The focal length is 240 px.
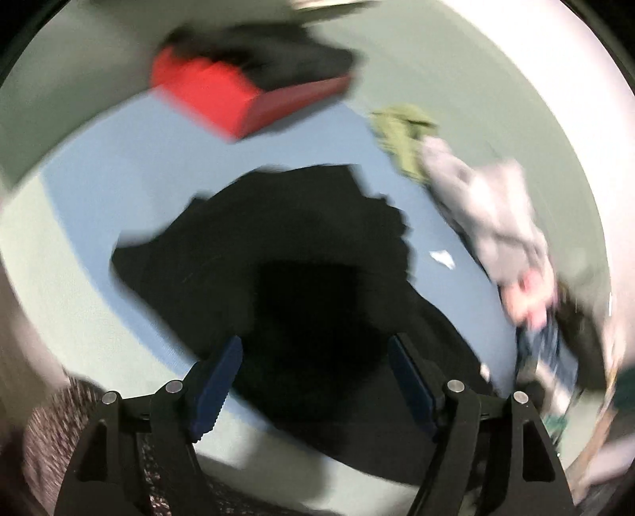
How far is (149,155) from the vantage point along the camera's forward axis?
223 millimetres

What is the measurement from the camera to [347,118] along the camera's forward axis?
43.4 centimetres

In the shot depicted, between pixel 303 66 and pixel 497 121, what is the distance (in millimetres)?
480

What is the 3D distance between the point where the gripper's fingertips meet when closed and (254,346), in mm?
75

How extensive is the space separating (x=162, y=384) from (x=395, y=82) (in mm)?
683

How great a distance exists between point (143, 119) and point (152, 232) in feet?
0.62

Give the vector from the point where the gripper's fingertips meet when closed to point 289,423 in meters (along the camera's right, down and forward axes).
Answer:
(-0.022, 0.099, 0.045)

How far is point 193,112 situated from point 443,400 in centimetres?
40.6

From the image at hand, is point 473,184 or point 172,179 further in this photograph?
point 473,184

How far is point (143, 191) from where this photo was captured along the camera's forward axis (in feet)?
0.68

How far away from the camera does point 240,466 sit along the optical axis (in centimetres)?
14.9

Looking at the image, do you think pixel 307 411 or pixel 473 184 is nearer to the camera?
pixel 307 411

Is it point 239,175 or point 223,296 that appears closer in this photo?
point 223,296

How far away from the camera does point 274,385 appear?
177mm

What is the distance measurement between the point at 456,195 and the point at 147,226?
0.47 meters

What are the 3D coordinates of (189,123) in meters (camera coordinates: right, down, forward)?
(-0.177, -0.200, 0.265)

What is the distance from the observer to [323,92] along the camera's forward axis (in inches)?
15.01

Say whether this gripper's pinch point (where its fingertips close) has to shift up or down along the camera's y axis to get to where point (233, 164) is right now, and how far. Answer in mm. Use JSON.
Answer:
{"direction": "up", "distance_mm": 160}

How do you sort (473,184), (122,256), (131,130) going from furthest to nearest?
(473,184), (131,130), (122,256)

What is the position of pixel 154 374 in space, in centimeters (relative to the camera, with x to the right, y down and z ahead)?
(-13.6, 9.2, 15.8)

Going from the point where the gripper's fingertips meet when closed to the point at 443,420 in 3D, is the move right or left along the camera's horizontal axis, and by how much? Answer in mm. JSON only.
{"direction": "right", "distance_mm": 40}

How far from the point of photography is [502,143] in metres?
0.40

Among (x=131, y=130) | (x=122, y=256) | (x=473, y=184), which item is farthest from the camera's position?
(x=473, y=184)

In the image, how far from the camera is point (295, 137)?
1.112 ft

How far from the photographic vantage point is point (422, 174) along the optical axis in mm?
442

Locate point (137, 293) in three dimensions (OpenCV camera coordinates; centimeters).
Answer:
(-14.6, 2.2, 15.9)

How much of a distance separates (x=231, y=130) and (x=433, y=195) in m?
0.40
